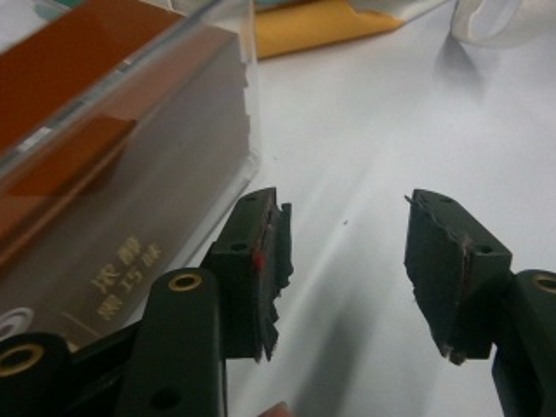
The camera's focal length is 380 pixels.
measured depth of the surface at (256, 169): 16 centimetres.
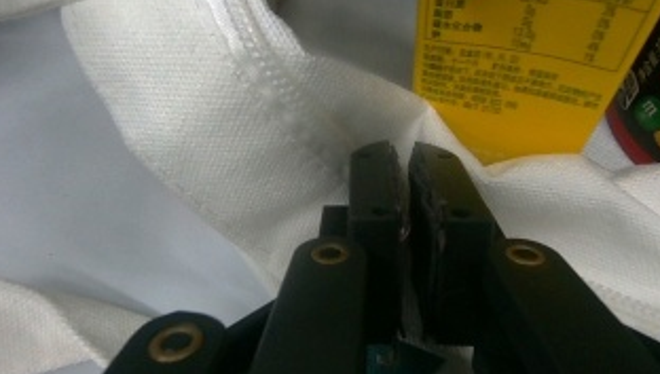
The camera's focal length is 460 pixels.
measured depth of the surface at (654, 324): 9 centimetres.
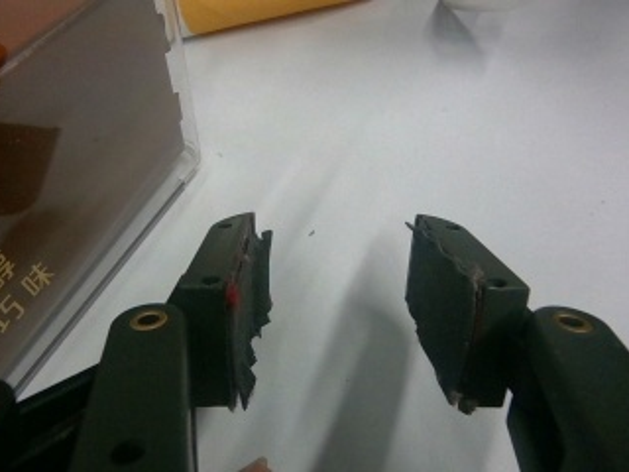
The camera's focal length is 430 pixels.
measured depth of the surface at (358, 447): 10 centimetres.
